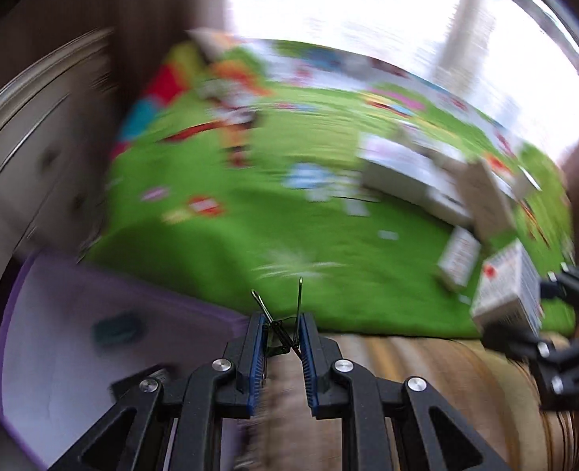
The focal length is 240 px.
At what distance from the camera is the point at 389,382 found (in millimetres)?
68

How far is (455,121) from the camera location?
460 millimetres

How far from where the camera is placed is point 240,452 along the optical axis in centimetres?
11.4

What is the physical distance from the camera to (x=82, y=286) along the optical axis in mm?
258

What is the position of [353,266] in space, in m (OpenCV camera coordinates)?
(0.056, 0.027, 0.207)

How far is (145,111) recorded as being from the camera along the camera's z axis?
233 millimetres

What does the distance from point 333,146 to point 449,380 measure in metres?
0.292

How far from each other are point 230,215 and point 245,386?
171 mm

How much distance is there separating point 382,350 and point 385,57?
0.708 m

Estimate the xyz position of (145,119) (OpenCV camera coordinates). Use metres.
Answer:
(-0.173, -0.146, 0.235)

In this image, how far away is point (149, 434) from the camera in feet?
0.133

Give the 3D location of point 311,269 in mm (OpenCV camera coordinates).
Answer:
(18, 28, 201)

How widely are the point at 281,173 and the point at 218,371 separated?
0.226 meters

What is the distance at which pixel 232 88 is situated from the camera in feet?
1.137

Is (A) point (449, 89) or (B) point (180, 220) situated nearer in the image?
(B) point (180, 220)

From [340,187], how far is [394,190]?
6.3 cm

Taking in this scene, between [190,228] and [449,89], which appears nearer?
[190,228]

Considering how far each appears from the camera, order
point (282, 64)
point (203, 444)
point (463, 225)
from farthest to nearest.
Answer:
point (282, 64), point (463, 225), point (203, 444)

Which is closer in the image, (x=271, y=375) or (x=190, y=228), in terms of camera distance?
(x=271, y=375)

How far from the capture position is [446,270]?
199mm

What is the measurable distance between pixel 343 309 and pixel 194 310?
11.7 cm

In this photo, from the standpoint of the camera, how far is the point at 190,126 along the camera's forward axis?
0.895 ft

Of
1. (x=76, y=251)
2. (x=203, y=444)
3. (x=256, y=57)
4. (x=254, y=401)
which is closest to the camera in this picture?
(x=203, y=444)
